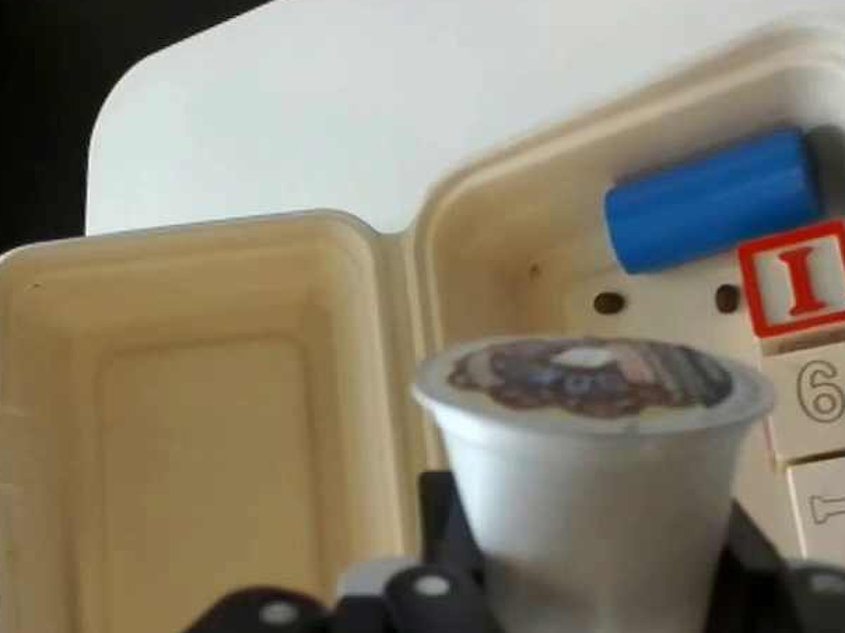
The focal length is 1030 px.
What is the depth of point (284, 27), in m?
0.47
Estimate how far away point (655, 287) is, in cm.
34.7
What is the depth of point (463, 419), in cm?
13.6
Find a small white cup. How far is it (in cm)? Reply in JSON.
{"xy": [616, 530], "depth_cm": 13.2}
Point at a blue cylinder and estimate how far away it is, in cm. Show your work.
Pixel: (714, 201)
Edge pixels: (608, 237), (814, 169)
Size in the image = √((814 - 608)² + (237 - 169)²) = 217 px
Actual size ≈ 6.3 cm
Distance from the camera = focal length · actual size / size in the image = 1030 · 6.3 / 217 = 29.9 cm
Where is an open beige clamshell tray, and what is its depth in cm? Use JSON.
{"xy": [203, 440], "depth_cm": 37.2}
